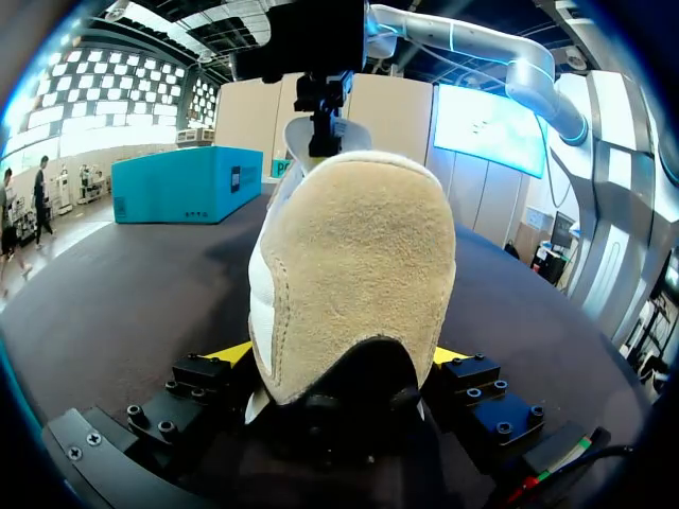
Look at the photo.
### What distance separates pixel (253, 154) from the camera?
About 51.4 centimeters.

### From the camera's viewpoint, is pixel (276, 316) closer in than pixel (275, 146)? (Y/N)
Y.

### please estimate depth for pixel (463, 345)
About 15.9 centimeters.

